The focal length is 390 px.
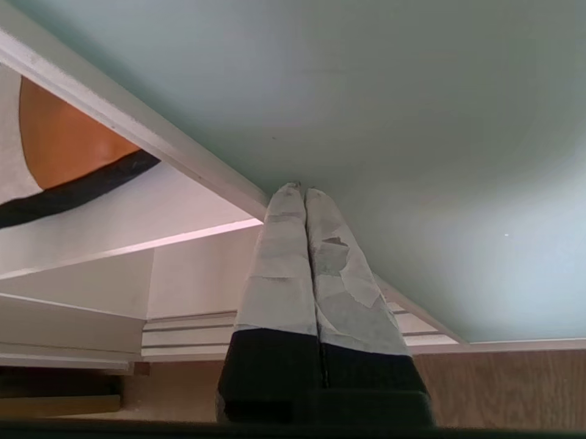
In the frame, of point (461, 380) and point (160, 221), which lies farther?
point (461, 380)

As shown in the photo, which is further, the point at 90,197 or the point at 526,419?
the point at 526,419

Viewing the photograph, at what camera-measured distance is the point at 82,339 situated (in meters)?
0.857

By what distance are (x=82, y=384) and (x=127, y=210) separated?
0.791m

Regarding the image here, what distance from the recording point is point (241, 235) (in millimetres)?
928

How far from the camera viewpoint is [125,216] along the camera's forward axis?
468mm

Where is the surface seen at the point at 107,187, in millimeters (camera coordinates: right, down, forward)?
(-215, -37, 443)

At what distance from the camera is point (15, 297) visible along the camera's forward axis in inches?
28.57

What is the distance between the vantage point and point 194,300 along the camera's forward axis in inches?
37.57

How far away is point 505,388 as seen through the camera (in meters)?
0.736

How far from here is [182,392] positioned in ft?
3.266

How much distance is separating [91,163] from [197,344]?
0.634 m

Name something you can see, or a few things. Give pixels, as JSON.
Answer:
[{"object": "glass", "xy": [421, 91]}]

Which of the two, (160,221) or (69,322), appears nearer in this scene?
(160,221)

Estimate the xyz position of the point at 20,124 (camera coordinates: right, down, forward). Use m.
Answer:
(-0.314, -0.110, 0.430)

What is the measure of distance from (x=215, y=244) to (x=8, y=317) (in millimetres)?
451

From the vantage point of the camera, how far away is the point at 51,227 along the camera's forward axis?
53.1 cm

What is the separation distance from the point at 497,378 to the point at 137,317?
2.673ft
